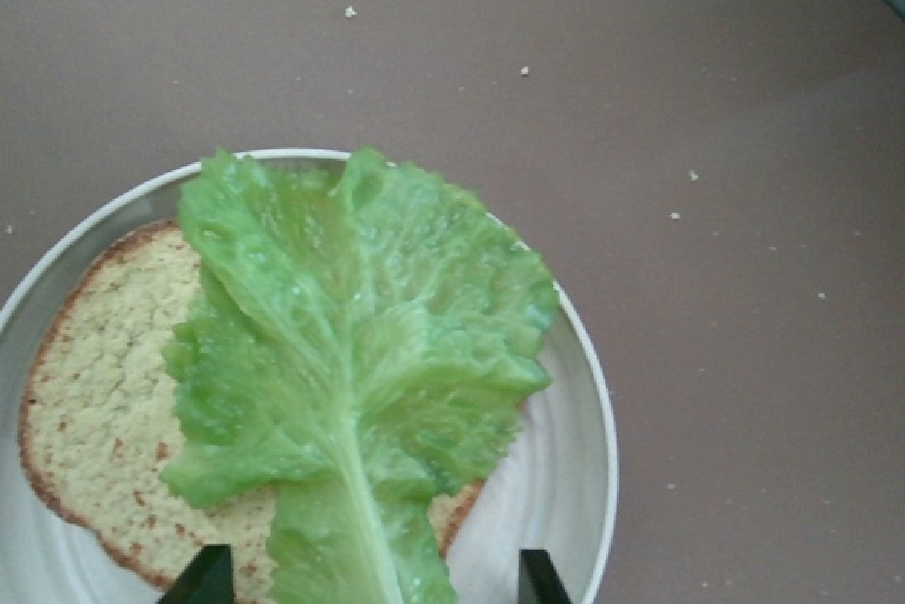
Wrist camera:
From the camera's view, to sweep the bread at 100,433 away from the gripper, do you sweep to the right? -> No.
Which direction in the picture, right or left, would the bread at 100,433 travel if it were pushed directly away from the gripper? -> Left.
